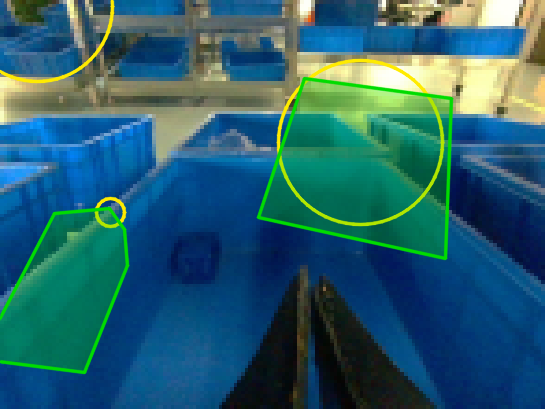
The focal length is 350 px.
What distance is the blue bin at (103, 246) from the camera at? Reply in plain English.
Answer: Close to 28.3cm.
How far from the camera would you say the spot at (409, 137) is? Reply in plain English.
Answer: About 66.9cm.
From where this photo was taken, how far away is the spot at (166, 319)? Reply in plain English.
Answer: The depth is 41.5cm.
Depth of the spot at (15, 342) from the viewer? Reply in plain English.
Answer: 18.6cm.
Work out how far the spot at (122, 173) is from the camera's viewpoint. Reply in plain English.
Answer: The depth is 74.2cm.
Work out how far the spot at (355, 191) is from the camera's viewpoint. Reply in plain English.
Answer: Depth: 51.7cm.
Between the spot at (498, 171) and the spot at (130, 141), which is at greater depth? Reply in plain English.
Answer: The spot at (130, 141) is further away.
